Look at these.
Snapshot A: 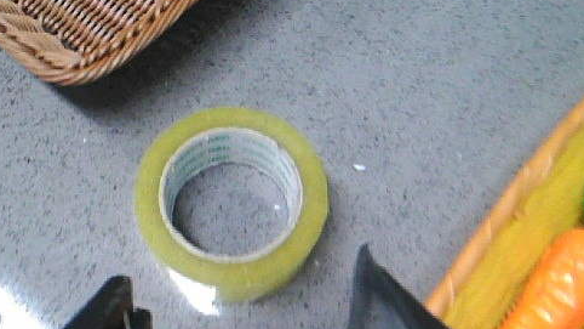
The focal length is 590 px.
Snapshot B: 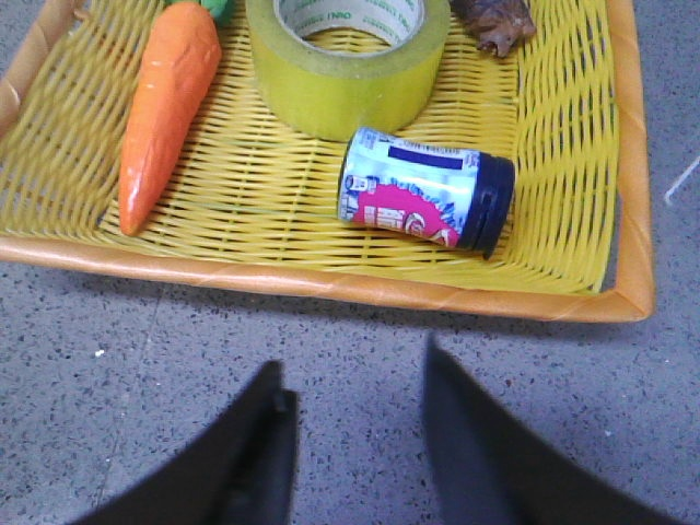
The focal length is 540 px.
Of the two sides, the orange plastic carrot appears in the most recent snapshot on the left.
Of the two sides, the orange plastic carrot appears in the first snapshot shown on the right.
